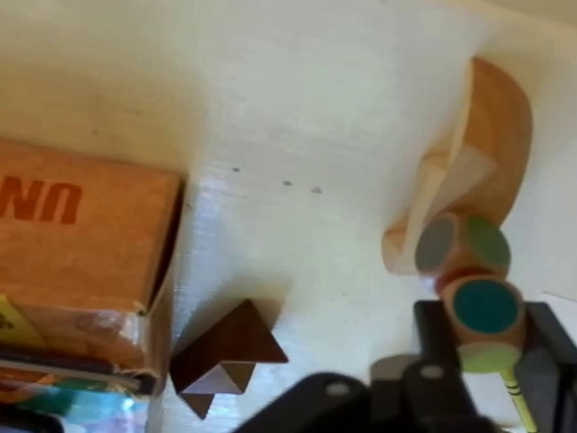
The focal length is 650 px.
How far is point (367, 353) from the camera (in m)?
0.278
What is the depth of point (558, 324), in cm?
15.2
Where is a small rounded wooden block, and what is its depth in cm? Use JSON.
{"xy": [484, 305], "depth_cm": 15.9}
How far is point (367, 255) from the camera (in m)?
0.227
